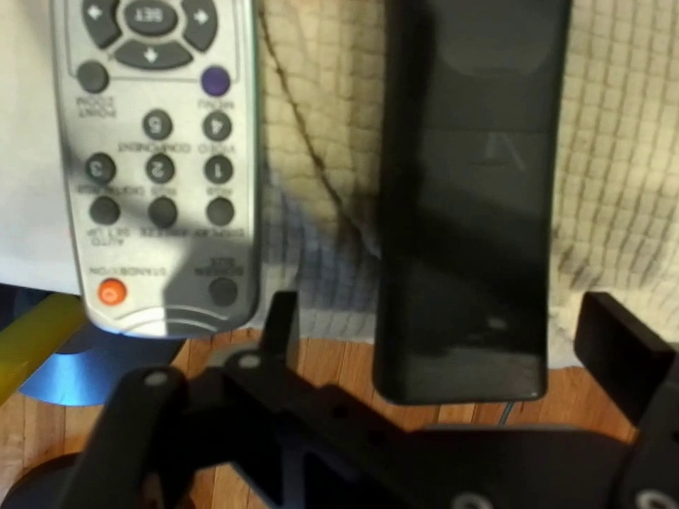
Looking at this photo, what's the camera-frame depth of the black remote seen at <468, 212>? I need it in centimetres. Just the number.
14.7

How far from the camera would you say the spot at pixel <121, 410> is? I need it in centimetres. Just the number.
9.8

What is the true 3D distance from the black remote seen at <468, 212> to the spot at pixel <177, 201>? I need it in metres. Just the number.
0.080

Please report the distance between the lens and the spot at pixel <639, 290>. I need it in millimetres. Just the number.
191

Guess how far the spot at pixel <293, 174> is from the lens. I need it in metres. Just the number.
0.156

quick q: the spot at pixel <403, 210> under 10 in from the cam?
Yes.

